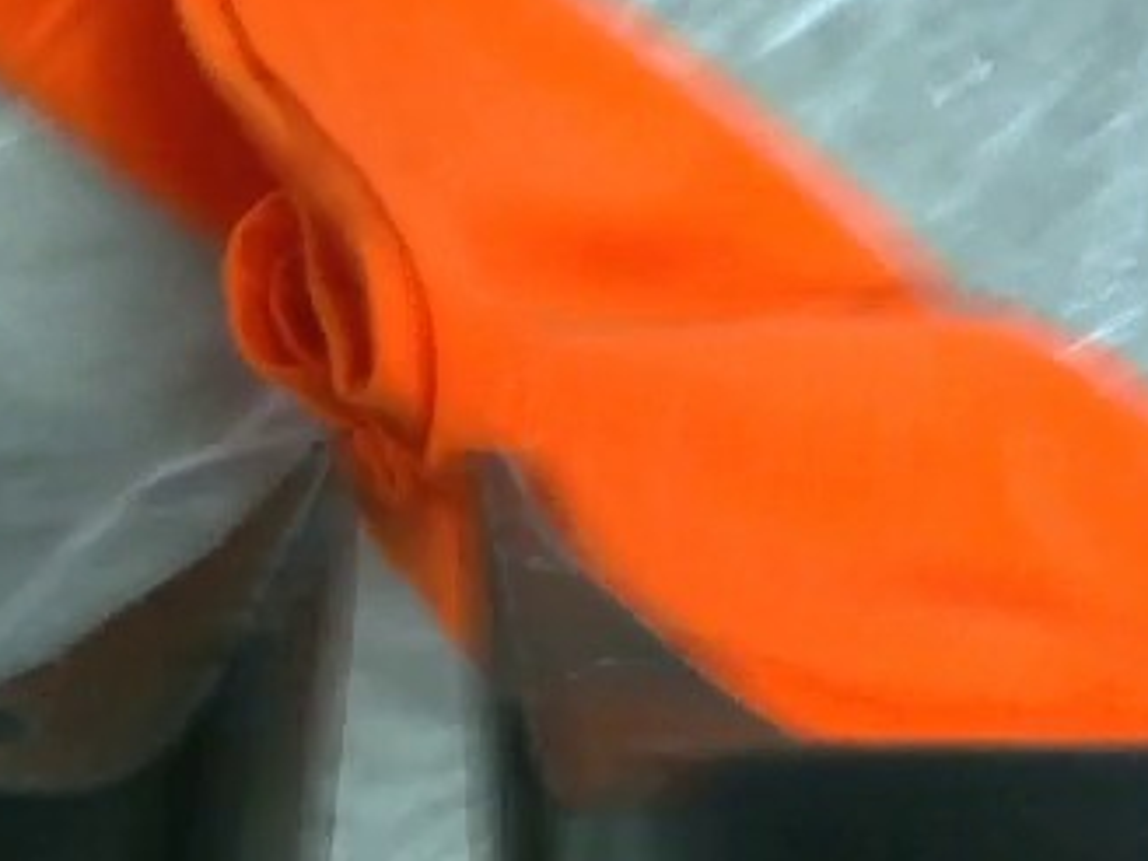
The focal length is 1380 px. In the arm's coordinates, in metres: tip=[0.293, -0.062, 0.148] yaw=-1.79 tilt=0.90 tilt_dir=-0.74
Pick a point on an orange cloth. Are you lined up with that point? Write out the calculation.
Orange cloth: at (516, 267)
Going straight down, the gripper lands at: (55, 317)
Error right in the image ≈ 0.078 m
Error up in the image ≈ 0.010 m
Image right, in the arm's axes = (cos(yaw), sin(yaw)) = (cos(-1.79), sin(-1.79)) = (-0.217, -0.976)
Image up, in the arm's axes = (-sin(yaw), cos(yaw)) = (0.976, -0.217)
Move = error right · image right + error up · image up = 0.078 · (-0.217, -0.976) + 0.010 · (0.976, -0.217) = (-0.007, -0.078) m
New position = tip + move = (0.293, -0.062) + (-0.007, -0.078) = (0.286, -0.140) m
Length of the move = √((-0.007)² + (-0.078)²) = 0.078 m
Lined up (within 0.02 m)? 0.078 ≥ 0.02, so no
